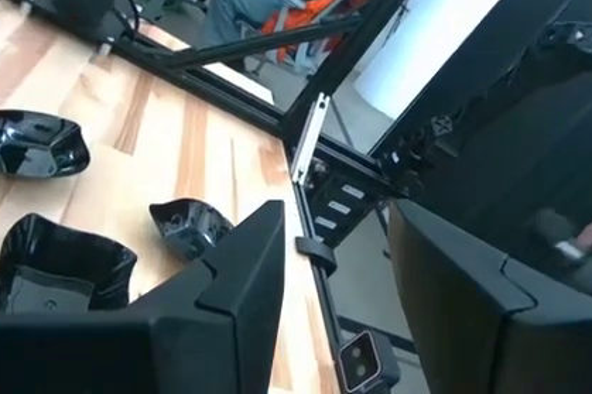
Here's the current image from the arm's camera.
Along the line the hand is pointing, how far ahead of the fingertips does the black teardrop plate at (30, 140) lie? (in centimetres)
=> About 27 centimetres, forward only.
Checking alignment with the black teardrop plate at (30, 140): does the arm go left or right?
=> Left, no doubt.
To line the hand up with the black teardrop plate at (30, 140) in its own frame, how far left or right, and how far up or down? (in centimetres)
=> Go 24 centimetres to the left and 7 centimetres down.
